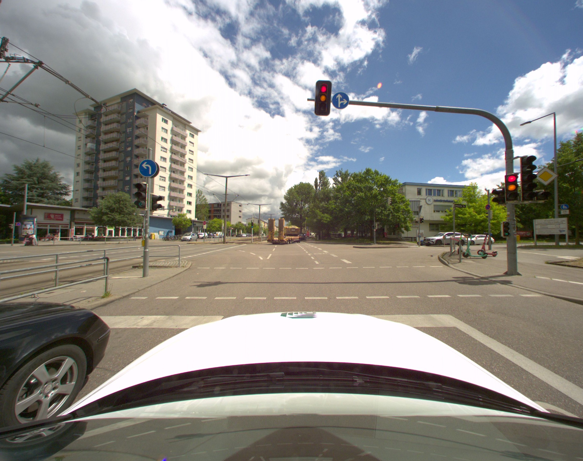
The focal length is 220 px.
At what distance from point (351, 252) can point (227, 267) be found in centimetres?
959

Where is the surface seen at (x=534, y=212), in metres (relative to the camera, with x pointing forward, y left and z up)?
(42.90, -46.89, 3.22)

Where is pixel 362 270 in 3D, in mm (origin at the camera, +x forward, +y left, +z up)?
(8500, -2605, -1566)

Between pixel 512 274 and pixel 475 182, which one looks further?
pixel 475 182

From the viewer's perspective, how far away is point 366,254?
1409 centimetres

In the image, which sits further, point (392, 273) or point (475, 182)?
point (475, 182)

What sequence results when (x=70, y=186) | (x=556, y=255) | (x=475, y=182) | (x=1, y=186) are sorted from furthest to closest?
1. (x=70, y=186)
2. (x=475, y=182)
3. (x=556, y=255)
4. (x=1, y=186)

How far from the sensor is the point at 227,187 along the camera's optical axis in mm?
31484

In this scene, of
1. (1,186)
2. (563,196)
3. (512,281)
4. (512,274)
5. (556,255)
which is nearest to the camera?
(1,186)

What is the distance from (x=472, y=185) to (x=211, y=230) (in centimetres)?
6534

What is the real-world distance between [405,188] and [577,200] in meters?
24.1

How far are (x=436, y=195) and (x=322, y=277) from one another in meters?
42.5

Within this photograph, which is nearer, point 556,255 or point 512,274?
point 512,274

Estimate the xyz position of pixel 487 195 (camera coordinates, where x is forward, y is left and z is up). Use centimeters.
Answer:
(3652, -3213, 558)

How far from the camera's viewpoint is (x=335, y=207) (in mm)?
43092

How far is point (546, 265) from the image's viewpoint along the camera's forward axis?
30.3ft

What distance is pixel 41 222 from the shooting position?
3896 cm

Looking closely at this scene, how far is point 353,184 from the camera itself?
35.2 m

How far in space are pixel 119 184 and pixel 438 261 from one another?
259ft

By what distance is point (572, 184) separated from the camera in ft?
57.3

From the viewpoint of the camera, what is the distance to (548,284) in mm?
5587

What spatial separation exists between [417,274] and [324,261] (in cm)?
460

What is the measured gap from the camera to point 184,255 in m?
14.8
